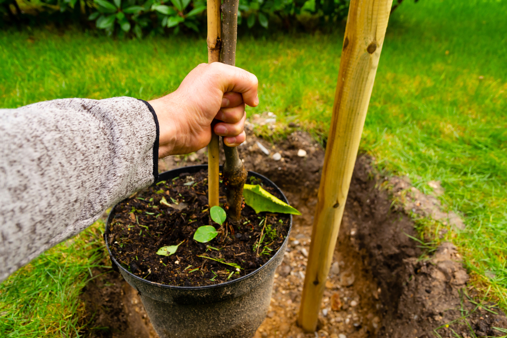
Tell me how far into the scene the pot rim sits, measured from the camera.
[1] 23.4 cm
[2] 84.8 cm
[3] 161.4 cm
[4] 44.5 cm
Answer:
4
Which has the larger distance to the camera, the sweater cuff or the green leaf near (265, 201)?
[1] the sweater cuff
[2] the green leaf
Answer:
2
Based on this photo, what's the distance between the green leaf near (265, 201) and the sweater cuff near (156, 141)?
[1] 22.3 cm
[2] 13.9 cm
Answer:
1
